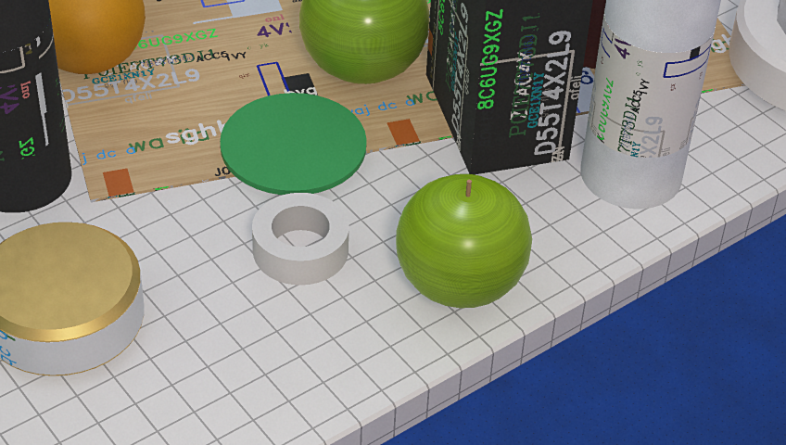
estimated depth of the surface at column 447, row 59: 98.4cm
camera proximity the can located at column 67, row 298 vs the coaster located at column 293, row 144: the can
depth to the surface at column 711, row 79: 104.7cm
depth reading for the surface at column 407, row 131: 100.2cm
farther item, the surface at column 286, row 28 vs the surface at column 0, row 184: the surface at column 286, row 28
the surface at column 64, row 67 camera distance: 100.5cm
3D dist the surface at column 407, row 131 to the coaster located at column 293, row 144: 7.0cm
